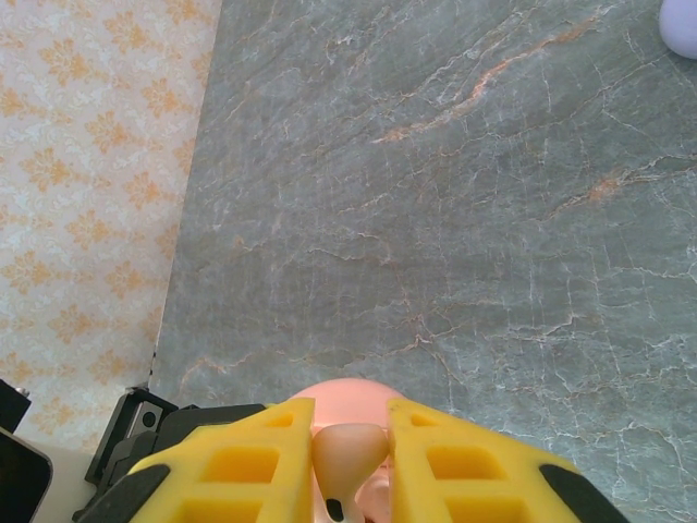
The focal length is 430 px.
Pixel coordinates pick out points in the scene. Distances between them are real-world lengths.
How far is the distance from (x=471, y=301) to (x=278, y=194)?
250 millimetres

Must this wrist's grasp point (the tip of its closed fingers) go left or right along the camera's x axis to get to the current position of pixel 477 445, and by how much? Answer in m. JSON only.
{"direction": "right", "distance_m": 0.020}

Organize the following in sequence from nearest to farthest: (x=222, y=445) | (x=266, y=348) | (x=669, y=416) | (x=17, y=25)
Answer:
1. (x=222, y=445)
2. (x=669, y=416)
3. (x=266, y=348)
4. (x=17, y=25)

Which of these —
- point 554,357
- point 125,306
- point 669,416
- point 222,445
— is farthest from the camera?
point 125,306

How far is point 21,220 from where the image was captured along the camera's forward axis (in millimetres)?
557

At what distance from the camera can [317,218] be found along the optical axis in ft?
1.32

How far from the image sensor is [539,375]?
24.6cm

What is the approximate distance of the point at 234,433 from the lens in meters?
0.07

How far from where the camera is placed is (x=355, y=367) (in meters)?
0.35

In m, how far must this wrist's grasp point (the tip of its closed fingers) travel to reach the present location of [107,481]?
0.12

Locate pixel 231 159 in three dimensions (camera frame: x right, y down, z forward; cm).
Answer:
(-15.2, -12.3, 53.1)

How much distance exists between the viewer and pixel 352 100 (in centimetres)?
38.6

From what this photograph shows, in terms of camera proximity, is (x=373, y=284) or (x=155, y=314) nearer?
(x=373, y=284)

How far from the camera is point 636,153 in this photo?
224mm

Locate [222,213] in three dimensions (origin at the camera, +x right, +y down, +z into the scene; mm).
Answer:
(-163, -56, 532)

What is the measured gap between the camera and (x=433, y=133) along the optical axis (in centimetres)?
31.8

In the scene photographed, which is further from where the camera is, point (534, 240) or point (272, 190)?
point (272, 190)

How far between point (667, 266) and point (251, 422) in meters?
0.22

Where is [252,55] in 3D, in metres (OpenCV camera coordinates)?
(-0.125, -0.251, 0.525)

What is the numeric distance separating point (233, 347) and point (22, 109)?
1.346 feet

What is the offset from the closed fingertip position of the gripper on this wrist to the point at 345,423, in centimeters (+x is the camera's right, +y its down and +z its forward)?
(-0.2, 0.1, 0.0)

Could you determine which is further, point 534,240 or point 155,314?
point 155,314

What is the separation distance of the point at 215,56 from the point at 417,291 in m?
0.49

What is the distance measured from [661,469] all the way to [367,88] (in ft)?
1.09

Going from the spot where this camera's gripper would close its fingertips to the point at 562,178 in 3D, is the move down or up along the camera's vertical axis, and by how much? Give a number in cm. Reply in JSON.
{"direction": "up", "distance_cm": 8.2}

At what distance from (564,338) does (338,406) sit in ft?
0.60

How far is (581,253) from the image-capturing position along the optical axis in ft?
0.78
